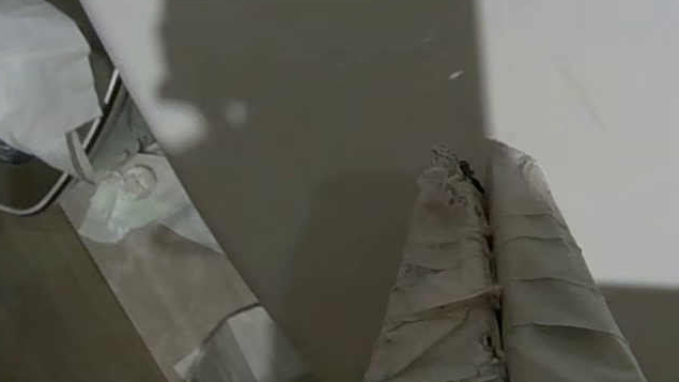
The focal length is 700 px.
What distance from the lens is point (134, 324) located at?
2.793ft

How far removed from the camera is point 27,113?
492mm

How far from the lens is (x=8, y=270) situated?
67.5 cm

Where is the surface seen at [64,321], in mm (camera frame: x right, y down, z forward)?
(-273, 132, 721)

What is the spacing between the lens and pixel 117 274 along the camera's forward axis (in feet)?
2.731

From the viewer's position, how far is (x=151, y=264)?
0.830m

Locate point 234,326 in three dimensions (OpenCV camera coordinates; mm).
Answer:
(-122, 163, 834)

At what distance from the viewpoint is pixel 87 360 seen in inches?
28.53

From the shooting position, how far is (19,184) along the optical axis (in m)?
0.501

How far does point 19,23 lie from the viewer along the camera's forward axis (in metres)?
0.487

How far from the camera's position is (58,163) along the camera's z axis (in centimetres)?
49.0
